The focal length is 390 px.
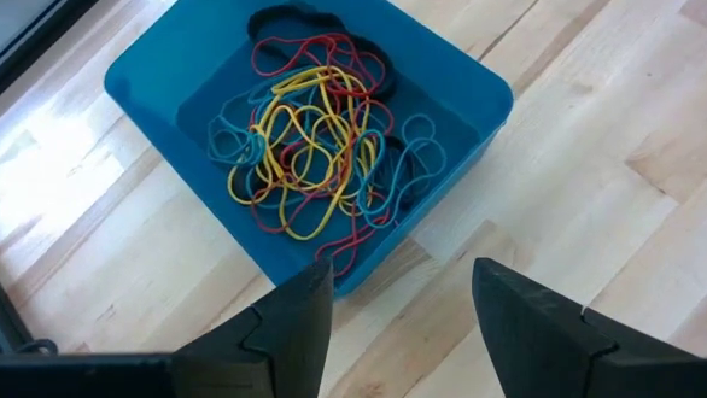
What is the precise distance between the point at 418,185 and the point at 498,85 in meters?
0.10

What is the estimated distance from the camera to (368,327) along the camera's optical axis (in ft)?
0.96

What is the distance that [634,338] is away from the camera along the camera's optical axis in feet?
0.20

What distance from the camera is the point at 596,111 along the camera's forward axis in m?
0.30

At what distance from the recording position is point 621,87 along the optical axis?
0.985ft

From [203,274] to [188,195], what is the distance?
0.07 meters

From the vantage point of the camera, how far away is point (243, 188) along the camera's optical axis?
1.038 feet

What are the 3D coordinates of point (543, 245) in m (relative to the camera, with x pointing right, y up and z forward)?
(0.141, -0.034, 0.283)

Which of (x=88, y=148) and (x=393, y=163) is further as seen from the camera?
(x=88, y=148)

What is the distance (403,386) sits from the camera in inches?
10.90

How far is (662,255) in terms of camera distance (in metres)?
0.27

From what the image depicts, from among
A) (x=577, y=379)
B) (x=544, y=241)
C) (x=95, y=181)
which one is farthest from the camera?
(x=95, y=181)

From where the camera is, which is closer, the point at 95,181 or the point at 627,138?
the point at 627,138

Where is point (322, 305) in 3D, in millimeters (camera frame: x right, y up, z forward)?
(-7, -24, 88)

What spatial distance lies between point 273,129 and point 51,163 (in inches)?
9.20

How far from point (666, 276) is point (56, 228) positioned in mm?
504

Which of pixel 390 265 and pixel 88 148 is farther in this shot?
pixel 88 148

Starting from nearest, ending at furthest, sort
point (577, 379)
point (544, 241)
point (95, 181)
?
point (577, 379) < point (544, 241) < point (95, 181)

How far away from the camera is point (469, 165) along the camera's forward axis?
0.885ft

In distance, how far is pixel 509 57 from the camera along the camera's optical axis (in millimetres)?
324

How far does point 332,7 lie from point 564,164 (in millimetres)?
230

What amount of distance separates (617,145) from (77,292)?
18.20 inches

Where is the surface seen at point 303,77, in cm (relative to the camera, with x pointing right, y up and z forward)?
(-4.1, 10.1, 33.1)
